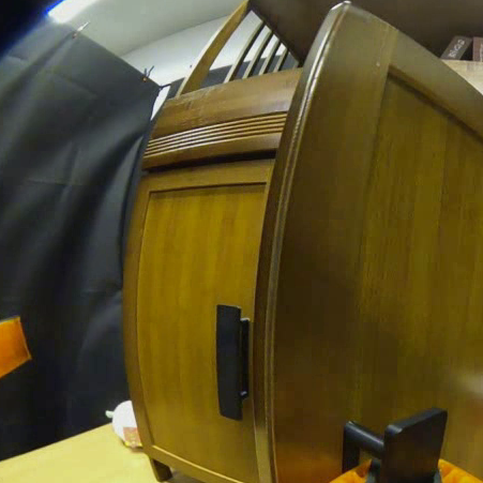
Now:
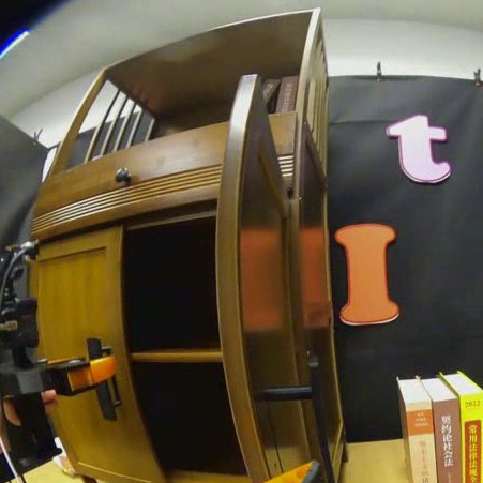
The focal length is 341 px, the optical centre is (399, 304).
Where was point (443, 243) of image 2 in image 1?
out of view
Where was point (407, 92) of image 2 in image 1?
out of view
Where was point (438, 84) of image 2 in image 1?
out of view
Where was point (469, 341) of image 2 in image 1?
out of view
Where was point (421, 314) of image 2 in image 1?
out of view
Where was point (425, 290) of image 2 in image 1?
out of view
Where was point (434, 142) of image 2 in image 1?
out of view
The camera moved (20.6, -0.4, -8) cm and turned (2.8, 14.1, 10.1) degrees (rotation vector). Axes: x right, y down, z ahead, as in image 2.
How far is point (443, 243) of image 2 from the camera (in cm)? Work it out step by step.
In image 1: out of view, so can't triangulate
Depth by eye: about 102.0 cm
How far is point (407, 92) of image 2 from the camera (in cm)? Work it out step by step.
In image 1: out of view, so can't triangulate
Depth by eye: about 101.6 cm
